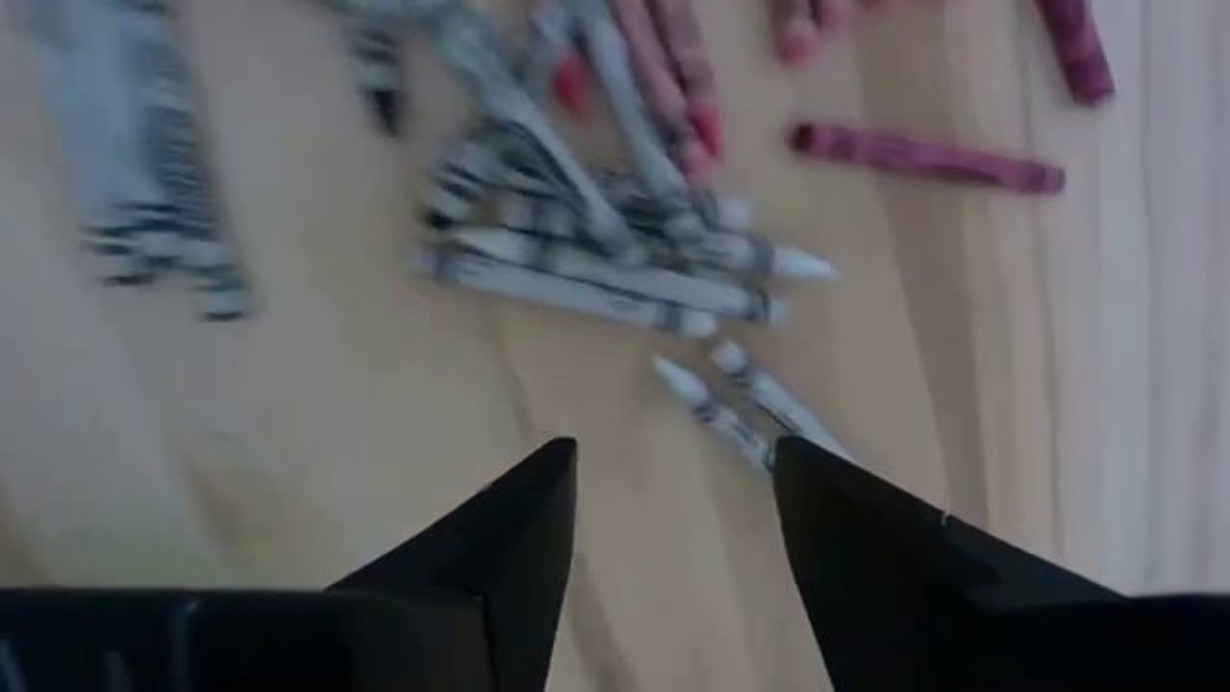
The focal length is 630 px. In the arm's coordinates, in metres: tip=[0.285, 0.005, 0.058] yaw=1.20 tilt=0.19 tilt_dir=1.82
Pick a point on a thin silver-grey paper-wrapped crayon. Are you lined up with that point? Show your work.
Thin silver-grey paper-wrapped crayon: pixel (458, 268)
Spot straight below the gripper: (620, 355)
Error right in the picture ≈ -0.043 m
Error up in the picture ≈ 0.025 m
Picture right, in the arm's axes = (cos(yaw), sin(yaw)) = (cos(1.20), sin(1.20)) = (0.362, 0.932)
Picture up, in the arm's axes = (-sin(yaw), cos(yaw)) = (-0.932, 0.362)
Move = error right * picture right + error up * picture up = -0.043 * (0.362, 0.932) + 0.025 * (-0.932, 0.362) = (-0.039, -0.031) m
New position = tip + move = (0.285, 0.005) + (-0.039, -0.031) = (0.246, -0.026) m
Length of the move = sqrt((-0.039)^2 + (-0.031)^2) = 0.050 m
Lined up (within 0.02 m)? 0.050 >= 0.02, so no
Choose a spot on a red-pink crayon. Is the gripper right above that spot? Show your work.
Red-pink crayon: pixel (831, 143)
Spot straight below the gripper: (620, 355)
Error right in the picture ≈ 0.055 m
Error up in the picture ≈ 0.057 m
Picture right, in the arm's axes = (cos(yaw), sin(yaw)) = (cos(1.20), sin(1.20)) = (0.362, 0.932)
Picture up, in the arm's axes = (-sin(yaw), cos(yaw)) = (-0.932, 0.362)
Move = error right * picture right + error up * picture up = 0.055 * (0.362, 0.932) + 0.057 * (-0.932, 0.362) = (-0.033, 0.072) m
New position = tip + move = (0.285, 0.005) + (-0.033, 0.072) = (0.252, 0.077) m
Length of the move = sqrt((-0.033)^2 + 0.072^2) = 0.079 m
Lined up (within 0.02 m)? 0.079 >= 0.02, so no
